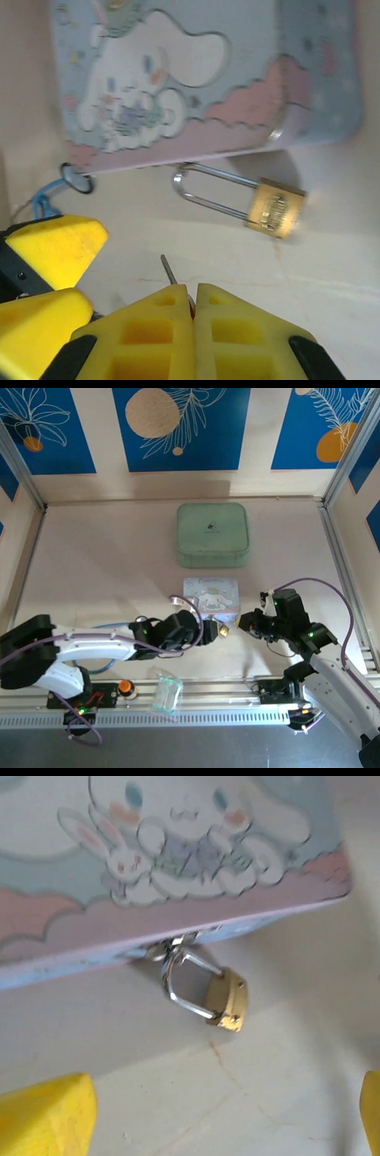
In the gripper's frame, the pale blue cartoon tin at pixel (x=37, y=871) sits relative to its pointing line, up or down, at 2in up.
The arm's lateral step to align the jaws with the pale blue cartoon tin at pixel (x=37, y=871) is 2in to the left.
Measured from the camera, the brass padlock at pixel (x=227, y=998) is 7in away.
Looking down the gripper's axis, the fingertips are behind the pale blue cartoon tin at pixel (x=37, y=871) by 1in.
